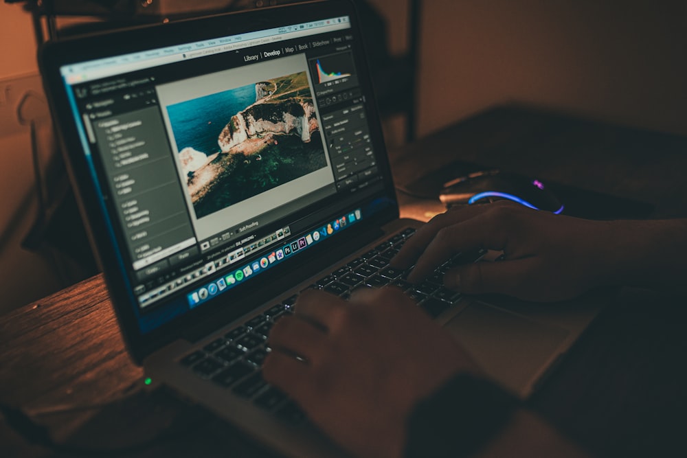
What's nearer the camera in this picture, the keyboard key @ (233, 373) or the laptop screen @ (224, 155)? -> keyboard key
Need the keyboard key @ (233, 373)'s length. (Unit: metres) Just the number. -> 0.03
